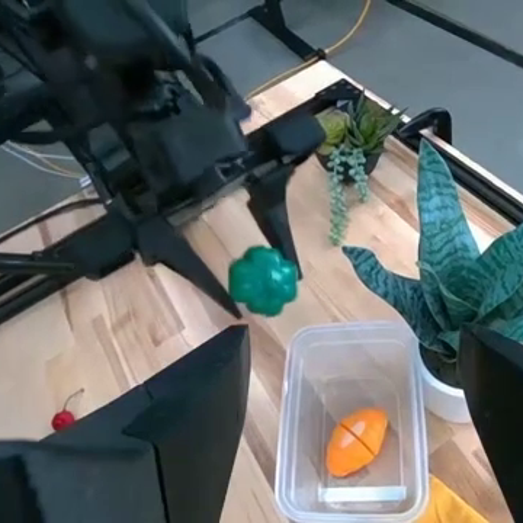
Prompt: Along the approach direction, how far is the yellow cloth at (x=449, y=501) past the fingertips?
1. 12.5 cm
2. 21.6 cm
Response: 2.

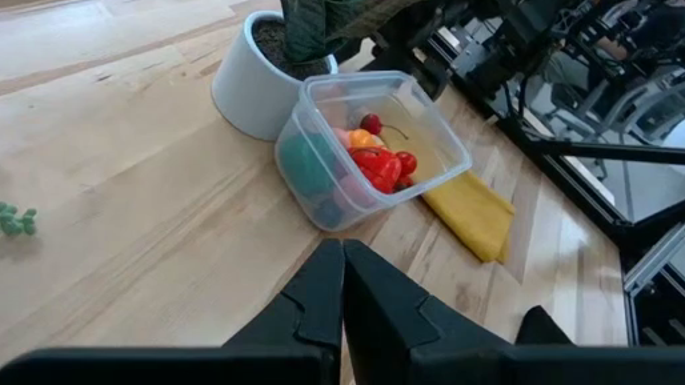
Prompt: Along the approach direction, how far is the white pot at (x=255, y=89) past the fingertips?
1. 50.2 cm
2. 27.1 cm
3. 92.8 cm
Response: 2.

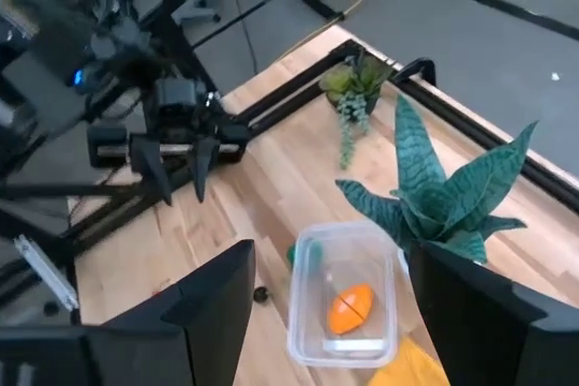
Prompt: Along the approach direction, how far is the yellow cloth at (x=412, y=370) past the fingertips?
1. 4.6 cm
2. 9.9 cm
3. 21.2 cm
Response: 3.

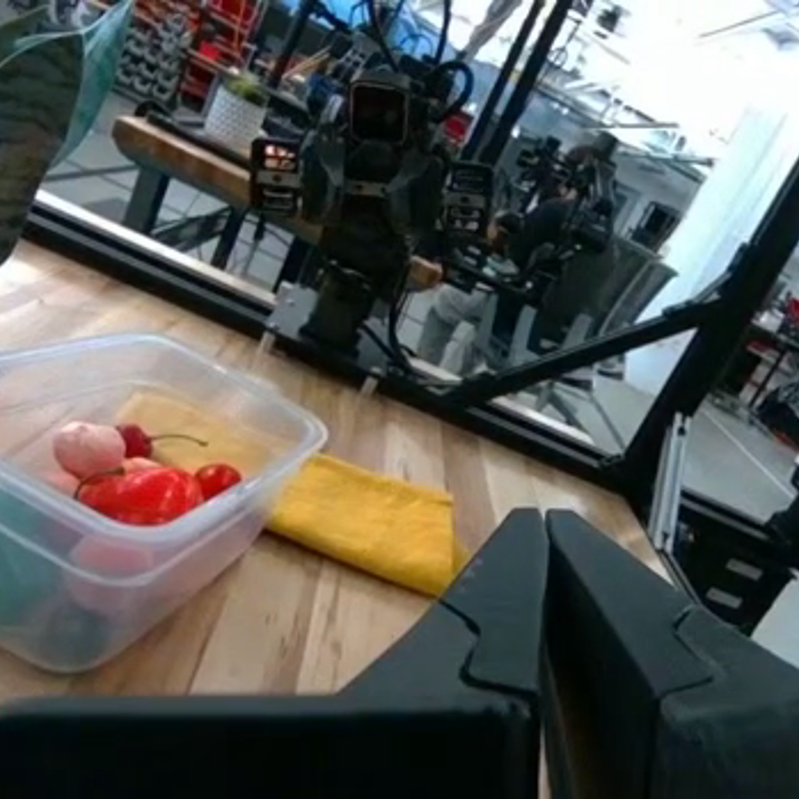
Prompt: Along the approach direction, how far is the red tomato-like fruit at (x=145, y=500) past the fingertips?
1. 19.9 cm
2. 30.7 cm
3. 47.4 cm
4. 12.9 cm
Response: 1.

